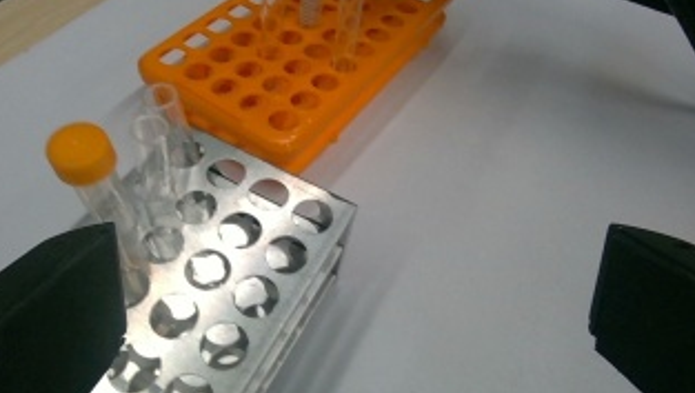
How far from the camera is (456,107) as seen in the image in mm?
387

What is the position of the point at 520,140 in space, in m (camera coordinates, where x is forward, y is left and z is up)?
(0.376, -0.130, 0.042)

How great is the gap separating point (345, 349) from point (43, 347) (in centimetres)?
21.2

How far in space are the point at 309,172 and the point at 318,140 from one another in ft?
0.09

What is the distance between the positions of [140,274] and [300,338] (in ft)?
0.34

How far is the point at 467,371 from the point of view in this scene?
0.868 feet

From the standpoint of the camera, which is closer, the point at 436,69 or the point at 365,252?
the point at 365,252

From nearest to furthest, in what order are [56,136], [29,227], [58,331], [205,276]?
[58,331]
[56,136]
[205,276]
[29,227]

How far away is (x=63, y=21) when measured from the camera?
41.7cm

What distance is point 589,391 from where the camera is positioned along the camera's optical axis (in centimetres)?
26.9

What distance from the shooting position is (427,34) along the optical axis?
0.40m

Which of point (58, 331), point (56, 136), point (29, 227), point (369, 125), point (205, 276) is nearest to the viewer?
point (58, 331)

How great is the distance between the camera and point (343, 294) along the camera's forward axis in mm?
280

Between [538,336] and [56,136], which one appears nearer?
[56,136]

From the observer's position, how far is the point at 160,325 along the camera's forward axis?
18.1 centimetres

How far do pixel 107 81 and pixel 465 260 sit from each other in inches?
11.33

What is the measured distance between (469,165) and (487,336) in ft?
0.41

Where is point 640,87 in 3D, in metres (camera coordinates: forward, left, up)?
(0.434, -0.251, 0.093)

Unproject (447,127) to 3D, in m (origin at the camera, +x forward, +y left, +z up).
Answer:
(0.372, -0.075, 0.052)

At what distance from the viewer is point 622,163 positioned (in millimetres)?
376

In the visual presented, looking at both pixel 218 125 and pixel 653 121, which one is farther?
pixel 653 121

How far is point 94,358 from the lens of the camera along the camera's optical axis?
7.4 centimetres

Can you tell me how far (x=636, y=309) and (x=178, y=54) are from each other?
35.1 cm
